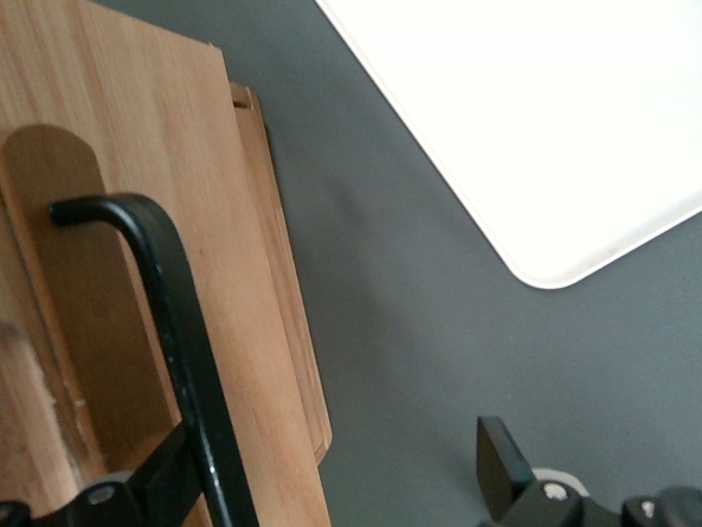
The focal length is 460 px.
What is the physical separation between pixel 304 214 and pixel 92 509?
0.33 m

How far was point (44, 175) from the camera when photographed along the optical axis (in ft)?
0.46

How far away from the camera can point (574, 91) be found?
315mm

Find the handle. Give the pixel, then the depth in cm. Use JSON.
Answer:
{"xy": [178, 329], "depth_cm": 12.3}

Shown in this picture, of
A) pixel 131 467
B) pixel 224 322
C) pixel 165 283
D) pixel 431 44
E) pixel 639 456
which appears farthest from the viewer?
pixel 639 456

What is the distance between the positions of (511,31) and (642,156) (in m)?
0.13

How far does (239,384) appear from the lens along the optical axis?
0.21 meters

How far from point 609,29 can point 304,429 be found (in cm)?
32.2

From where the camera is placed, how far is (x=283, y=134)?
403 millimetres

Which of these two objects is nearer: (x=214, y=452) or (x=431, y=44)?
(x=214, y=452)

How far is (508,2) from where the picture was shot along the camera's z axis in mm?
316

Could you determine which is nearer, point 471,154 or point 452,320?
point 471,154

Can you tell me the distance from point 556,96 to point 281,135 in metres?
0.22

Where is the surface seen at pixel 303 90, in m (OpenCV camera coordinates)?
(-0.040, -0.145, 0.386)

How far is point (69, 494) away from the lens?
5.30 inches

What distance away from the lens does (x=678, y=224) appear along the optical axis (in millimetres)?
315

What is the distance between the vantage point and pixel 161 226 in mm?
130

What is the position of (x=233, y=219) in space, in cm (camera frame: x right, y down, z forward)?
(-5.8, -2.2, 22.7)
